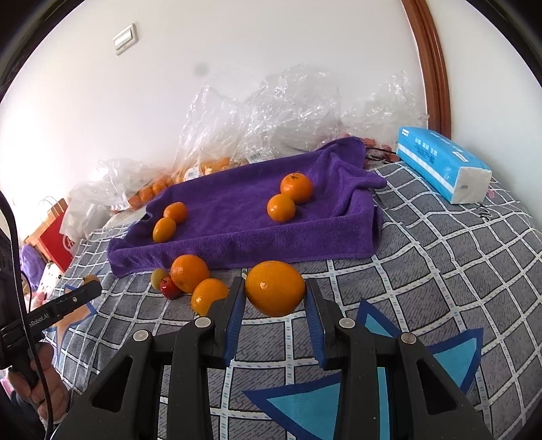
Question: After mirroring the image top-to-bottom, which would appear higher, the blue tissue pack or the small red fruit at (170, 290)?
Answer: The small red fruit.

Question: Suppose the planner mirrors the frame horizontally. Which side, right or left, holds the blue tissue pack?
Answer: Left.

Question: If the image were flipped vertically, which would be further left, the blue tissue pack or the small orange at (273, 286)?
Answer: The small orange.

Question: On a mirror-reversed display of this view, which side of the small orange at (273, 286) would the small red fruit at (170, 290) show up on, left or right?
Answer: Right.

